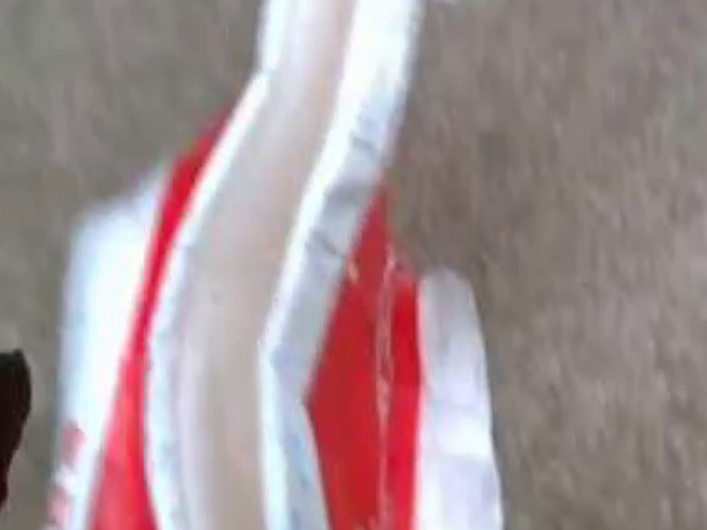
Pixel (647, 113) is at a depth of 8.3 in.
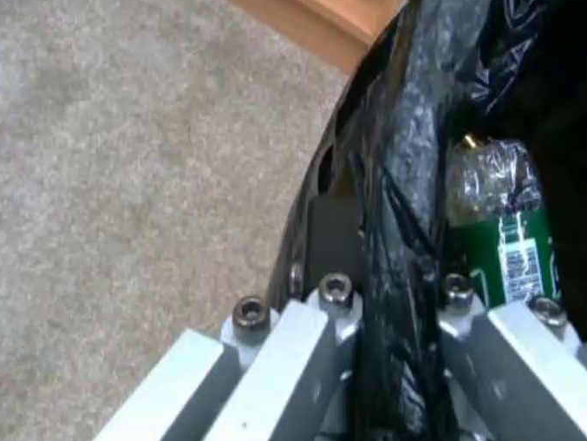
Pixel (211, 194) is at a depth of 17.6 in.
